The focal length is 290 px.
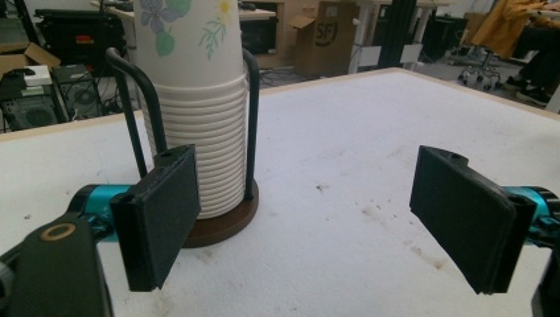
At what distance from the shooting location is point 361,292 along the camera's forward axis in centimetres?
19.2

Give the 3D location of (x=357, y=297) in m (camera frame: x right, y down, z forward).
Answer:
(0.051, 0.092, 0.189)

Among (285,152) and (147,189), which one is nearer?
(147,189)

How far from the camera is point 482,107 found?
52.4cm

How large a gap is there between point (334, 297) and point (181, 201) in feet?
0.476

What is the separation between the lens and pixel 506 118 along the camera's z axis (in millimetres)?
485

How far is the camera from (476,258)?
7.4 cm

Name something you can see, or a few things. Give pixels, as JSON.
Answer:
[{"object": "black wire holder", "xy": [156, 110]}]

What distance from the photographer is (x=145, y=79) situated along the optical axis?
0.504 feet

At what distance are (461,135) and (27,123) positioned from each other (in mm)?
1478

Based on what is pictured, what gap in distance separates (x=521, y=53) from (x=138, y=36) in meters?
3.415

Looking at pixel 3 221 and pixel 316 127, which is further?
pixel 316 127

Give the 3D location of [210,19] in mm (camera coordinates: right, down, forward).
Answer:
(-38, -76, 156)

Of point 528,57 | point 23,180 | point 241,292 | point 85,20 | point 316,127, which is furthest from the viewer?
point 528,57

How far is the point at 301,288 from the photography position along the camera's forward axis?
0.192 m

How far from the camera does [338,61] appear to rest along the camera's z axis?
107.30 inches

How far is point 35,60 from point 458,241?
2.498 m

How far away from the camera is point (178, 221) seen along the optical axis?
0.274 feet
